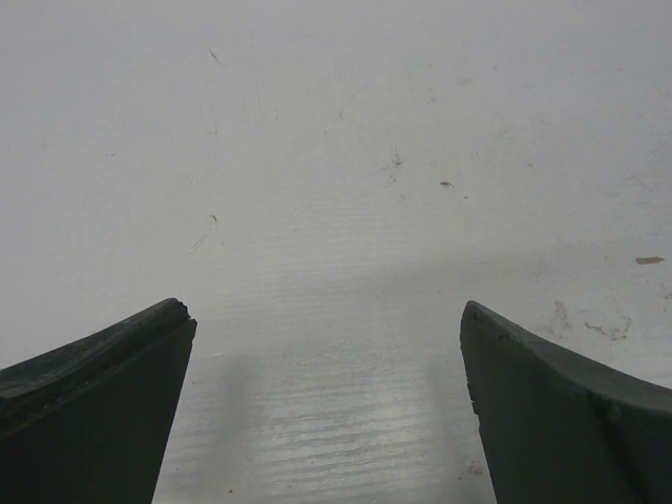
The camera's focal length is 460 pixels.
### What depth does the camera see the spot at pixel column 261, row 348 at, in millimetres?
189 mm or so.

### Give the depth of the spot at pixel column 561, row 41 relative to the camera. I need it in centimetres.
It's 27.4 cm away.

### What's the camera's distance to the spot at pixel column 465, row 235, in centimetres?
About 21.1 cm.

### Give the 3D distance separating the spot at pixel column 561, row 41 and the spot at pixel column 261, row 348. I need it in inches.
I get 9.9 in.

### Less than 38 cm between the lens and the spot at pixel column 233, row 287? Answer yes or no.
Yes.

